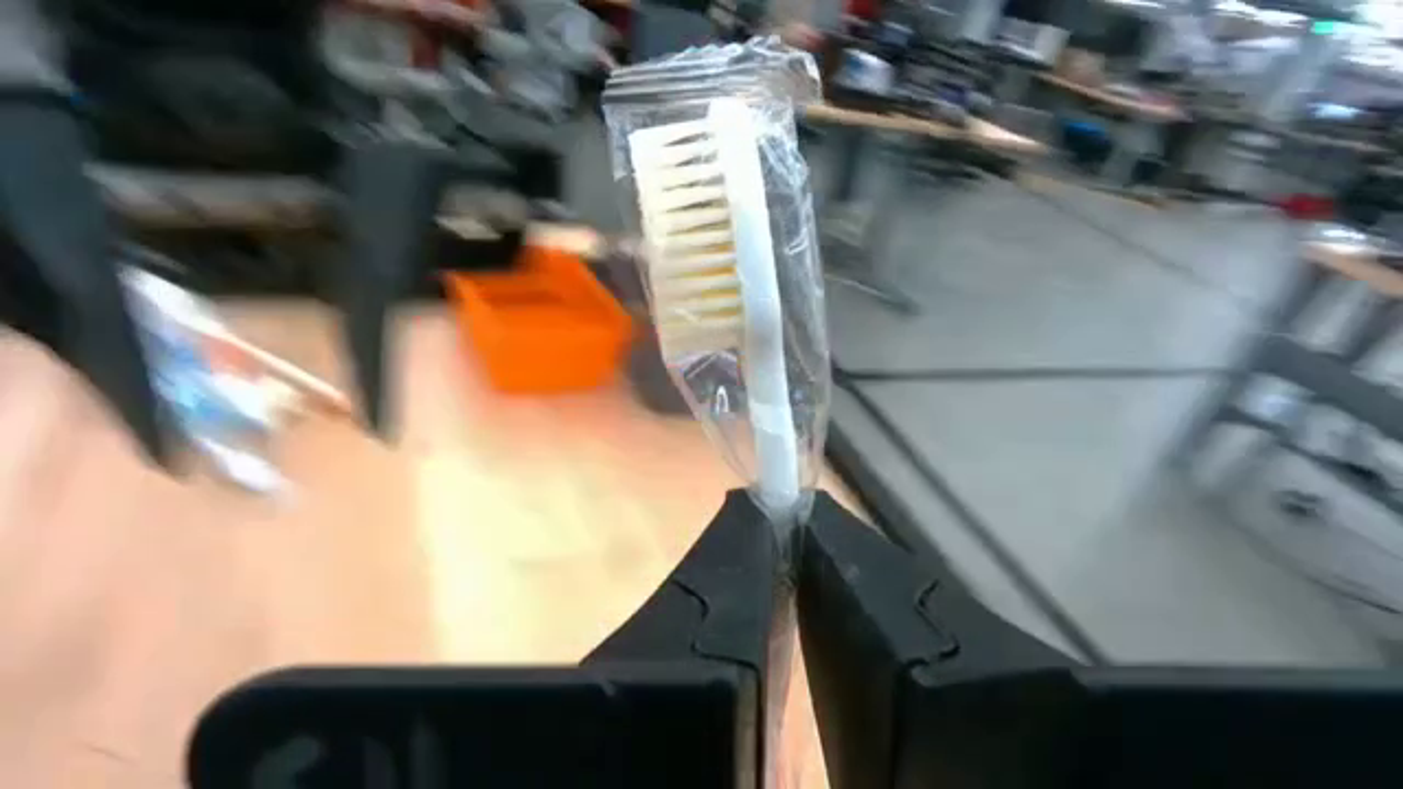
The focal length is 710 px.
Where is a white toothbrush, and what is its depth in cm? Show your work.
Pixel: (713, 281)
Edge pixels: (658, 330), (780, 313)
Size in the image = √((780 - 658)² + (330 - 313)²) = 123 px
Actual size ≈ 1.5 cm
Depth = focal length × actual size / size in the image = 710 × 1.5 / 123 = 8.7 cm
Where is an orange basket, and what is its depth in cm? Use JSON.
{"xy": [566, 336], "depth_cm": 52.8}
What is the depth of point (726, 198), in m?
0.09
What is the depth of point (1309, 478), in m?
2.60
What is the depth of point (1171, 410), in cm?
287.5
